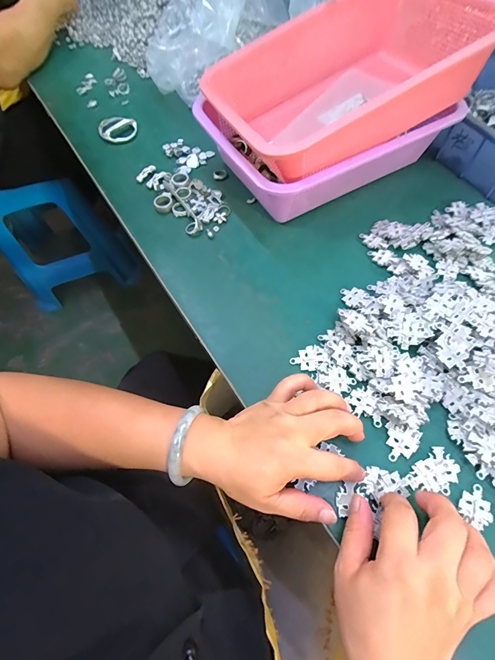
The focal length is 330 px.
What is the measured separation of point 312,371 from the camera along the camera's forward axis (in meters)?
0.336

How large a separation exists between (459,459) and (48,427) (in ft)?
1.155

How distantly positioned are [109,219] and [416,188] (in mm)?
976

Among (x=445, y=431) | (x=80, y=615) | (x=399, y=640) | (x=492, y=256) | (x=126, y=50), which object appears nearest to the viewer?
(x=80, y=615)

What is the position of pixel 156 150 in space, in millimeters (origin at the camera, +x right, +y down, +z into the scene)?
(-142, -280, 513)

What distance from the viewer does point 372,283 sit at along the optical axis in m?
0.384

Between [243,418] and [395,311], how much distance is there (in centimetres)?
19.5

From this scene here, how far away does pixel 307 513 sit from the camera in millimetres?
260

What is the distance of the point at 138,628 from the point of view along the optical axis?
17.4 cm

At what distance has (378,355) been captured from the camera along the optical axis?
1.066 feet

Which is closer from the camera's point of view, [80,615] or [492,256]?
[80,615]

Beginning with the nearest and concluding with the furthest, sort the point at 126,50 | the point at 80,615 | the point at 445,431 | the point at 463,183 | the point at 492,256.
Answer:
the point at 80,615
the point at 445,431
the point at 492,256
the point at 463,183
the point at 126,50

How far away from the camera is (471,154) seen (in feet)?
1.434

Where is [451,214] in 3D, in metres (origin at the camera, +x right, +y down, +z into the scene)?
(0.265, -0.150, 0.427)

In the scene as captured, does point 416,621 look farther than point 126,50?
No

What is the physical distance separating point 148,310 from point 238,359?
1000mm

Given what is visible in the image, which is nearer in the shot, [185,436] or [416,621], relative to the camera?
[416,621]

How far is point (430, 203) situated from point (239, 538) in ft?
1.598

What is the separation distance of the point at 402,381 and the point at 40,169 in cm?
97.0

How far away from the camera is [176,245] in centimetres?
42.9

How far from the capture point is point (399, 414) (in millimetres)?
300

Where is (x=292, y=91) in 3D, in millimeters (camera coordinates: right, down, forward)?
(66, -352, 486)

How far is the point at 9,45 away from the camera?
1.846 feet
